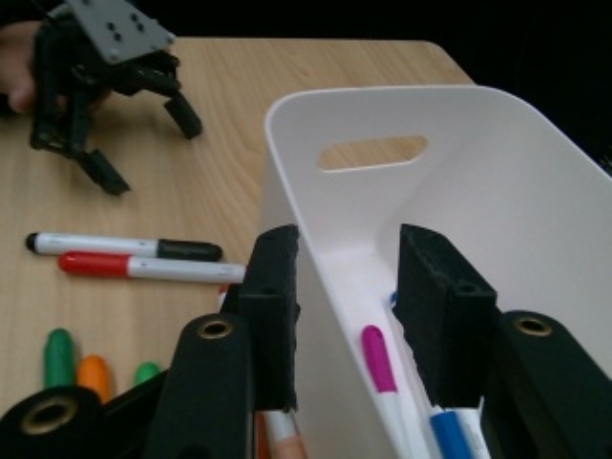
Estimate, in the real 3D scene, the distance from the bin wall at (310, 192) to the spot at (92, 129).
Approximately 238 millimeters
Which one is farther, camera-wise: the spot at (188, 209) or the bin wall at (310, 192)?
The spot at (188, 209)
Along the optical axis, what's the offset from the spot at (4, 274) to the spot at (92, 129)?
Approximately 104 millimeters
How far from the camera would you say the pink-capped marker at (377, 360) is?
Approximately 274 millimeters
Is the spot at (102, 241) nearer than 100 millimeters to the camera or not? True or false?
False
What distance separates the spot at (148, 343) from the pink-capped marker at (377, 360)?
Approximately 151 millimeters
